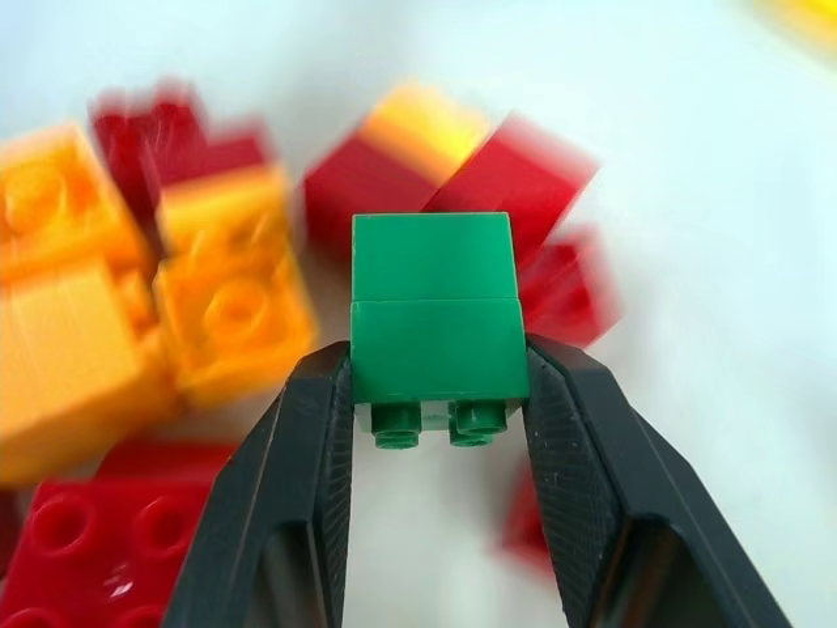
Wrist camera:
The green block is at a depth of 0.093 meters.
The real width of the green block is roughly 0.031 meters.
